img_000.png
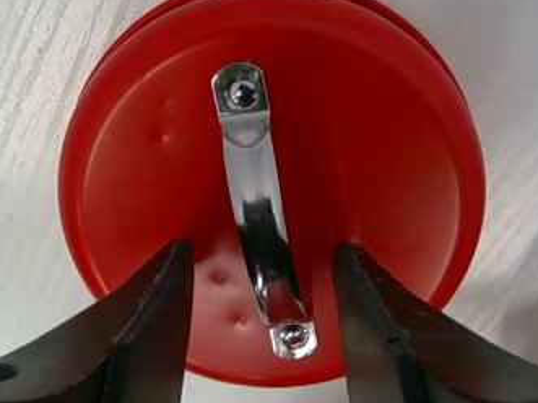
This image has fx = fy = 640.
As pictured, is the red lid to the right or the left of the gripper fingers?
right

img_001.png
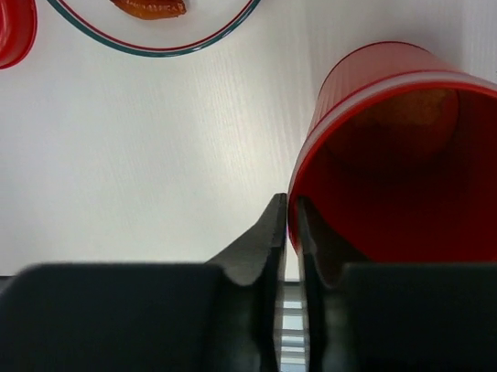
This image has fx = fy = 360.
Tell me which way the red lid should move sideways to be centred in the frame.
right

